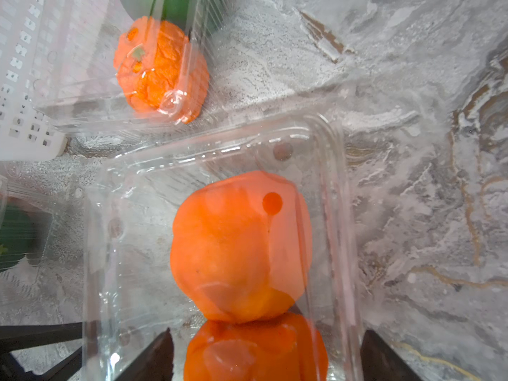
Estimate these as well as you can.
Query: In the wrist cam view, is the orange located at [240, 247] up or down from where the gripper points, and by how much in cm?
Result: 2.3 up
Query: The green fruit located at [18, 233] — how far ahead of the fingertips along the approach axis in cm? Just the number.
Result: 13.0
Query: Estimate how much forward motion is left before the fingertips draw level with the container located at [136, 302]. Use cm. Just the number.
Result: 8.6
Query: how far forward along the gripper's axis is the orange located at [240, 247] relative to the finger tips
Use cm. Just the number.
Result: 3.0
Query: Is the tool tip left of the orange located at [240, 247]?
Result: nope
Query: Should the end effector go left or right so it's aligned with the green fruit located at [18, 233]?
Result: left
